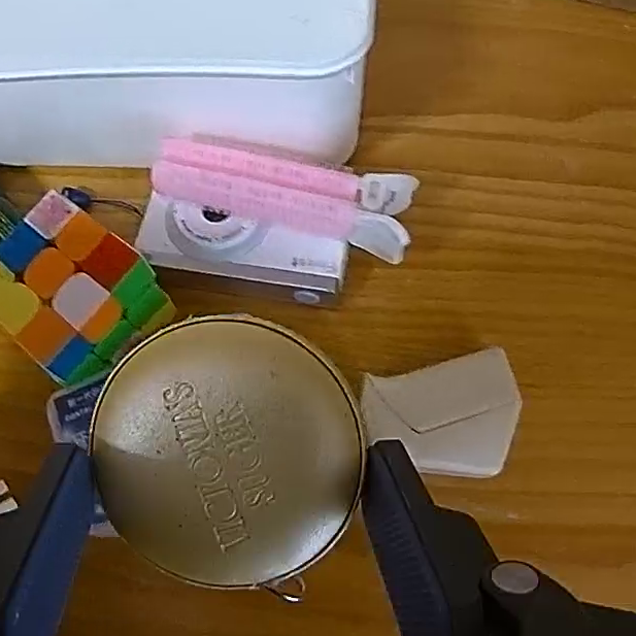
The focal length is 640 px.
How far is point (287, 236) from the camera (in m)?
0.263
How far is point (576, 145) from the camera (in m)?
0.280
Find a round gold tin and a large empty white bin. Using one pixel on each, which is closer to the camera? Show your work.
Round gold tin: pixel (228, 464), depth ≈ 11.0 cm
Large empty white bin: pixel (118, 8), depth ≈ 36.8 cm
Compare the depths: 11.0 < 36.8
Closer: round gold tin
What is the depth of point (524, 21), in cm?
31.4
